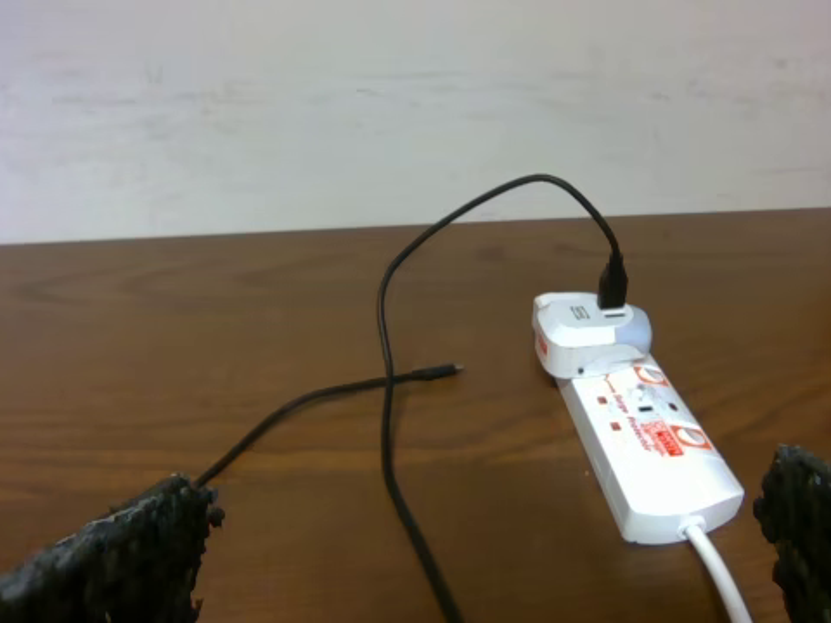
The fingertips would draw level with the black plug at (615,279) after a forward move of 25.8 centimeters.
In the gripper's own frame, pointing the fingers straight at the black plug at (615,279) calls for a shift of 9.4 centimeters right and 5.9 centimeters down.
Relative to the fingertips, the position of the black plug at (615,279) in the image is higher.
